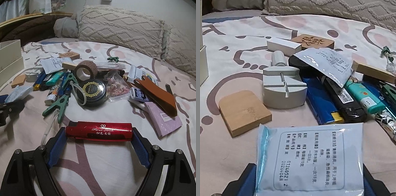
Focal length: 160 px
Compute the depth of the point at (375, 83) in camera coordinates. 20.2 cm
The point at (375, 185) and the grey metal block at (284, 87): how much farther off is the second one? 8.9 cm
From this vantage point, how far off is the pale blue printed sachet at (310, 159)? 10.6 cm
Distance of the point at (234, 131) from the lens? 13.0 cm
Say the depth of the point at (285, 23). 35.9 cm
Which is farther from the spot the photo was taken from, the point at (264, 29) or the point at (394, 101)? the point at (264, 29)
